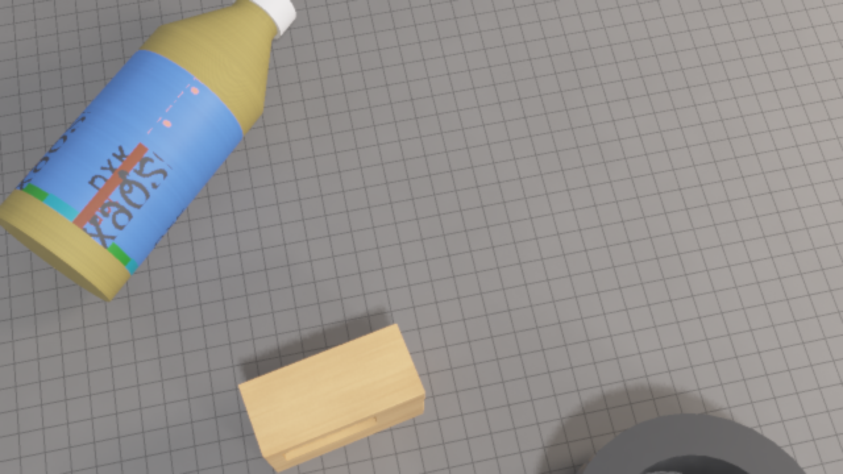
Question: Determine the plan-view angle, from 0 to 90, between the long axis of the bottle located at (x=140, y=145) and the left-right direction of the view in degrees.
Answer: 57

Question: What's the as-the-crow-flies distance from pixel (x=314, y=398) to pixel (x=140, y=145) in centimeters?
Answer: 13.7

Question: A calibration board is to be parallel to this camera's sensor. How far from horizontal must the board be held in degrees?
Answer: 21

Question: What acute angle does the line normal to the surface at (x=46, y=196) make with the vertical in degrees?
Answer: 8

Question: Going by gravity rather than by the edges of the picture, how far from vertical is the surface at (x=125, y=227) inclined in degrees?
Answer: 34

